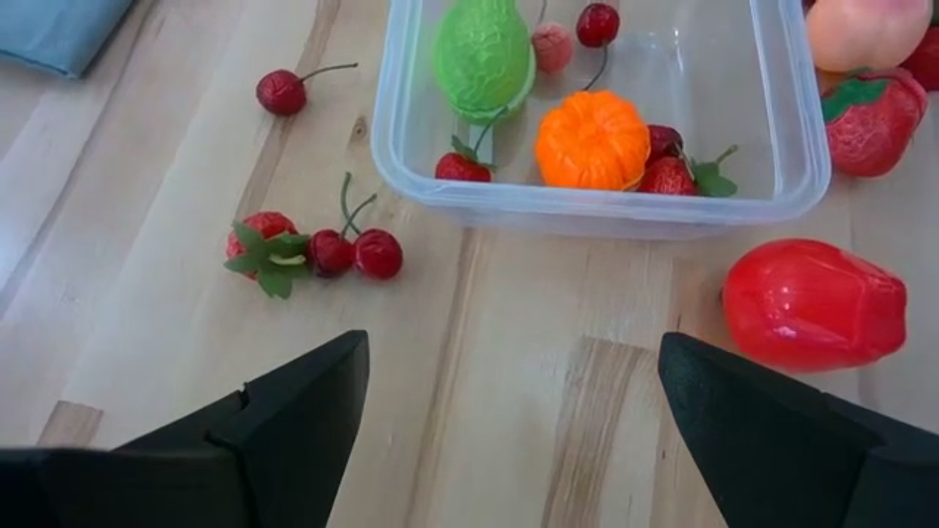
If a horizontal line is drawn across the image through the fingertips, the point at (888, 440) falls below it.
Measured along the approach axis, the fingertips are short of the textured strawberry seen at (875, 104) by 13.5 centimeters.
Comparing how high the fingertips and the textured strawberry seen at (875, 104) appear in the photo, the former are lower.
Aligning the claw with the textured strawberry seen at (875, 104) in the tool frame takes 17.5 centimeters right and 5.2 centimeters up.
